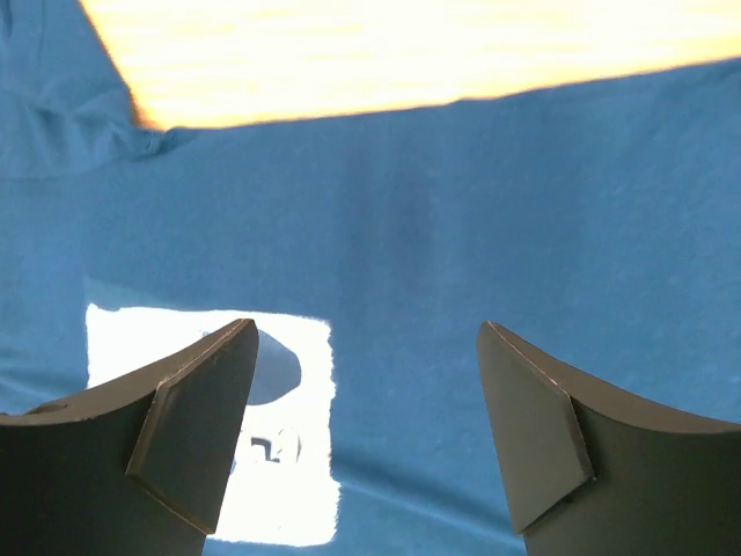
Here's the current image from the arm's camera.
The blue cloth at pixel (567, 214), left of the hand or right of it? right
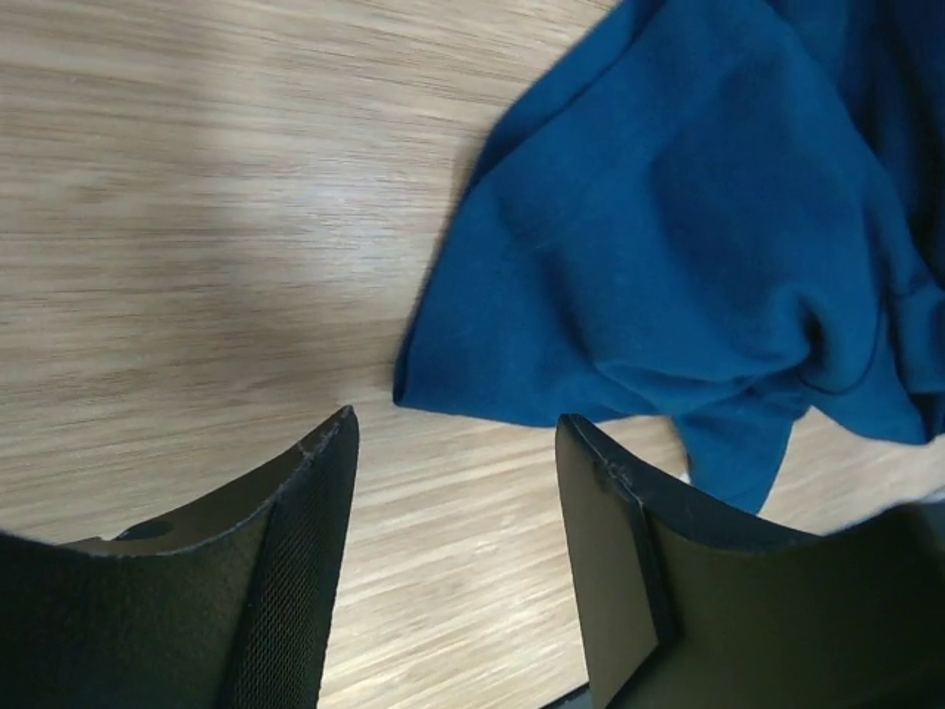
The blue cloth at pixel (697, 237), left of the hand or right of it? right
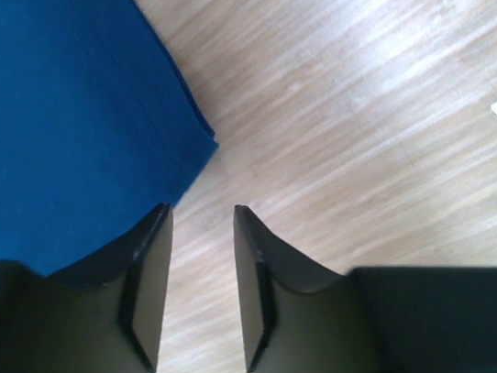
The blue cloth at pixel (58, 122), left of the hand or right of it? left
